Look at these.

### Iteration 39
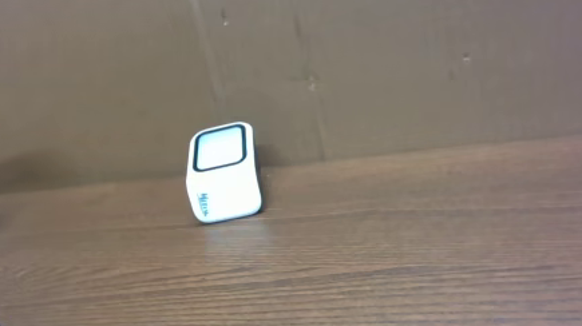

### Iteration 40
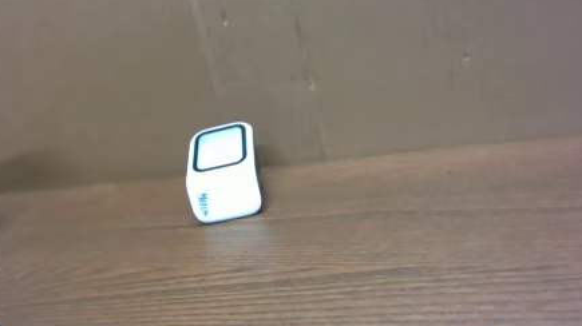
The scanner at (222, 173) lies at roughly 52.8 cm from the camera.

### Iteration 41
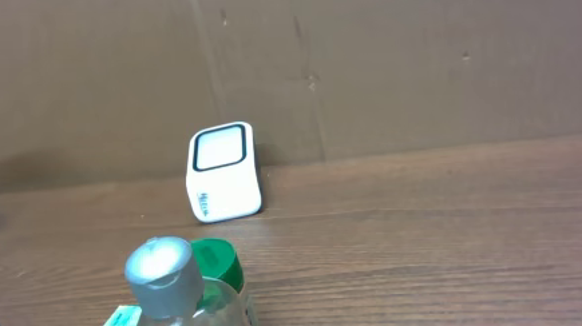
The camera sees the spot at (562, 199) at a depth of 44.1 cm.
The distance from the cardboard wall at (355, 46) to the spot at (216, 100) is 21.9 cm.
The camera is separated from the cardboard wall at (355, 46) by 57.6 cm.
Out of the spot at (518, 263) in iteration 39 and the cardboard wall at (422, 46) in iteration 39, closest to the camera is the spot at (518, 263) in iteration 39.

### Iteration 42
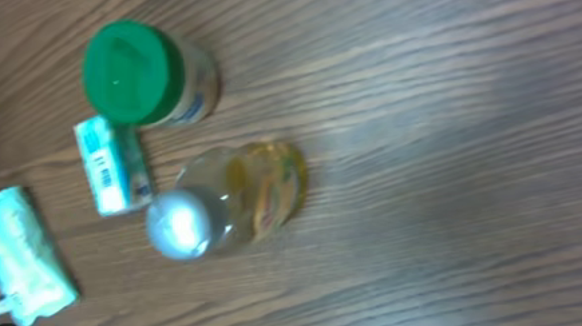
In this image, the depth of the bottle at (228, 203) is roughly 20.2 cm.

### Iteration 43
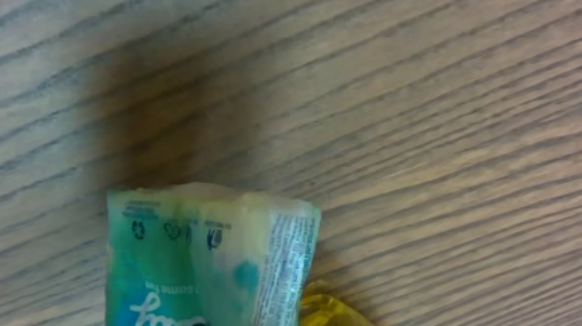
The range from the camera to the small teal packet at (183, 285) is 9.1 cm.
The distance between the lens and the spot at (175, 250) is 9.3 cm.

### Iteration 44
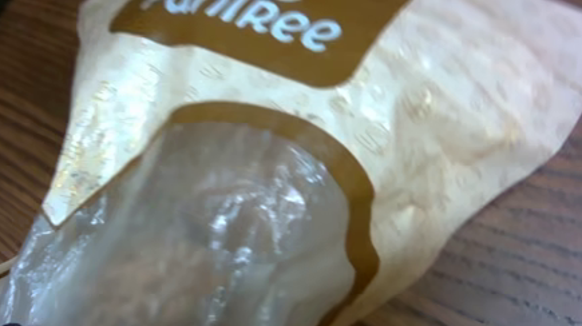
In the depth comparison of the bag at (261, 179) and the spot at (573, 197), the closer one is the bag at (261, 179).
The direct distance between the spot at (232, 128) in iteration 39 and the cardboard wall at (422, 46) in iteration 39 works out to 25.9 cm.
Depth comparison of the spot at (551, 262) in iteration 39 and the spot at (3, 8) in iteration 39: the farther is the spot at (3, 8) in iteration 39.
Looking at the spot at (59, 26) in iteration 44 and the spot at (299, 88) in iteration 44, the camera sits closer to the spot at (299, 88) in iteration 44.
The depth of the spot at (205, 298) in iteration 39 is 40.7 cm.
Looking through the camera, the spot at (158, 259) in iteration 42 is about 36.8 cm away.
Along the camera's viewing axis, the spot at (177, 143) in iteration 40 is 71.1 cm out.
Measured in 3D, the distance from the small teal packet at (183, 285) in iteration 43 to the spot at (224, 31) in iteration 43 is 8.7 cm.
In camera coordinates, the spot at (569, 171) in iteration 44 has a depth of 12.2 cm.
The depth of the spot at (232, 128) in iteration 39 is 59.2 cm.
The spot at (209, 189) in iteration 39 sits 52.6 cm from the camera.
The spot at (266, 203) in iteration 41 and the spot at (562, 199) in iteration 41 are 31.6 cm apart.
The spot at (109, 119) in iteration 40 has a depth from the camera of 72.8 cm.
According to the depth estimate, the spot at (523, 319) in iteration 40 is 31.7 cm from the camera.
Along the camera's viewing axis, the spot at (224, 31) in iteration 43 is 14.3 cm out.
